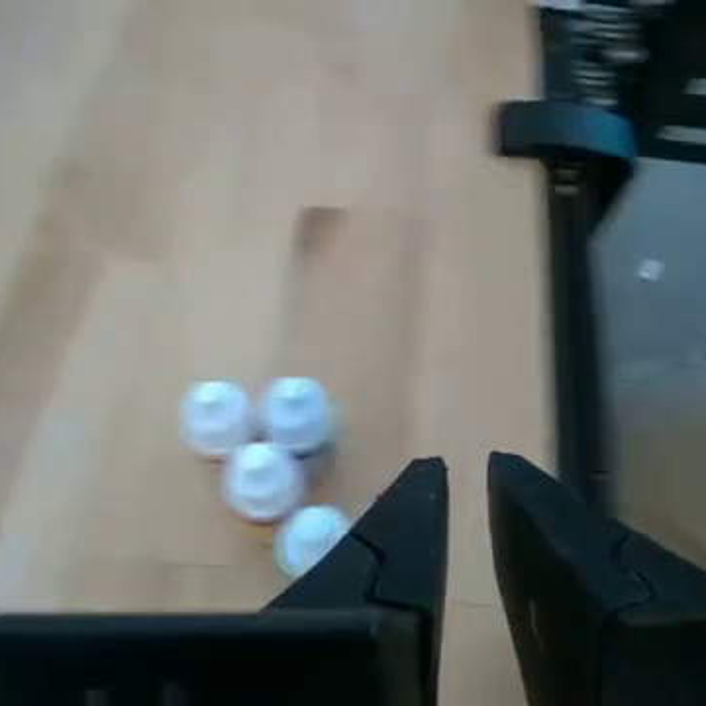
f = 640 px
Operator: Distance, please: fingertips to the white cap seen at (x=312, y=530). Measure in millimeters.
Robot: 45 mm
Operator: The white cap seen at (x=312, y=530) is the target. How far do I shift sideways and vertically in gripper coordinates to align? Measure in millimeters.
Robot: left: 30 mm / down: 27 mm
